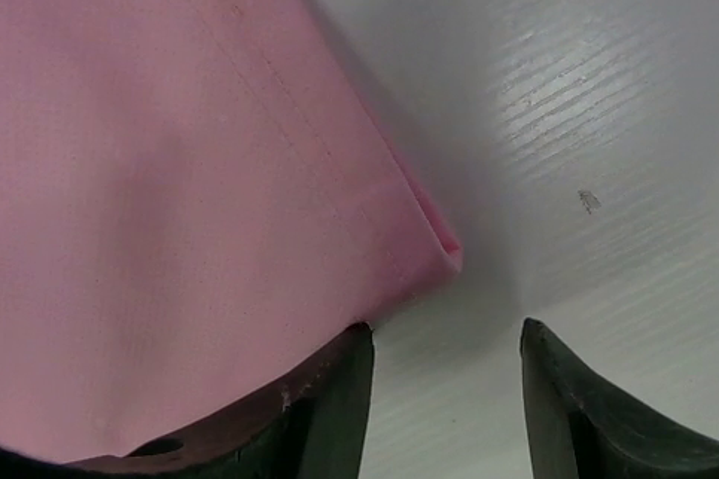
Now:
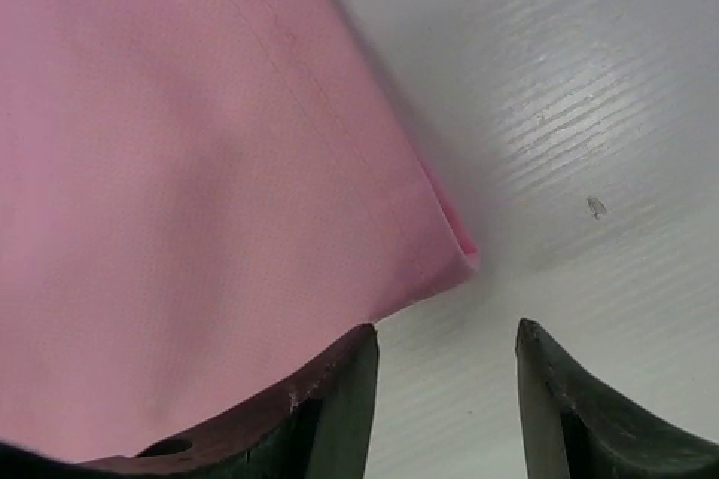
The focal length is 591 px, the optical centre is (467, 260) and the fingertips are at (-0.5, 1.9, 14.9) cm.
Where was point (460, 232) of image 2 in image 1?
[440, 229]
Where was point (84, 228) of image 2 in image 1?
[7, 234]
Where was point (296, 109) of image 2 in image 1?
[248, 95]
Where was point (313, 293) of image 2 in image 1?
[278, 300]
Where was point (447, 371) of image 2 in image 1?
[428, 380]
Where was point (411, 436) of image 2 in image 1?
[393, 447]
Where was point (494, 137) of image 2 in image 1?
[476, 124]
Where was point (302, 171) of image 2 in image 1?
[259, 166]
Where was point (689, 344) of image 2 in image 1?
[689, 345]
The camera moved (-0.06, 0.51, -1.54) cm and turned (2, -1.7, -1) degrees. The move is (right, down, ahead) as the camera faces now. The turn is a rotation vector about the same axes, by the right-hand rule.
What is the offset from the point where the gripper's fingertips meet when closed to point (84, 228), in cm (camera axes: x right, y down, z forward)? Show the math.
Match in image 1: (7, 234)
Lens distortion: small
With the camera's turn undone = (7, 234) rotated by (-2, 1.7, 1) degrees = (35, 247)
Shift in x = 35 - 84 = -49 px
Pixels from centre = 35 - 467 = -432 px
Depth = (focal length * move right - pixels from centre * move ahead) / shift = (591 * (-0.06) - (-432) * (-1.54)) / (-49) = (-35.46 - 665.28) / (-49) = -700.74 / (-49) = 14.3 cm
Right of the camera = (x - centre x) * depth / focal length = (84 - 467) * 14.3 / 591 = -9.3 cm
Down from the camera = (y - centre y) * depth / focal length = (228 - 260) * 14.3 / 591 = -0.8 cm
From the fingertips = (right, down, depth) - fingertips = (-9.3, -0.8, 14.3) - (-0.5, 1.9, 14.9) = (-8.8, -2.7, -0.6) cm
Between the fingers? no
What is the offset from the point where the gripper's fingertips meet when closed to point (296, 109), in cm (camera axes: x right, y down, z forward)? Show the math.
Match in image 1: (248, 95)
Lens distortion: small
With the camera's turn undone = (248, 95) rotated by (-2, 1.7, 1) degrees = (272, 115)
Shift in x = 272 - 296 = -24 px
Pixels from centre = 272 - 467 = -195 px
Depth = (focal length * move right - pixels from centre * move ahead) / shift = (591 * (-0.06) - (-195) * (-1.54)) / (-24) = (-35.46 - 300.3) / (-24) = -335.76 / (-24) = 14.0 cm
Right of the camera = (x - centre x) * depth / focal length = (296 - 467) * 14.0 / 591 = -4.1 cm
Down from the camera = (y - centre y) * depth / focal length = (109 - 260) * 14.0 / 591 = -3.6 cm
From the fingertips = (right, down, depth) - fingertips = (-4.1, -3.6, 14.0) - (-0.5, 1.9, 14.9) = (-3.6, -5.5, -0.9) cm
Between the fingers? no
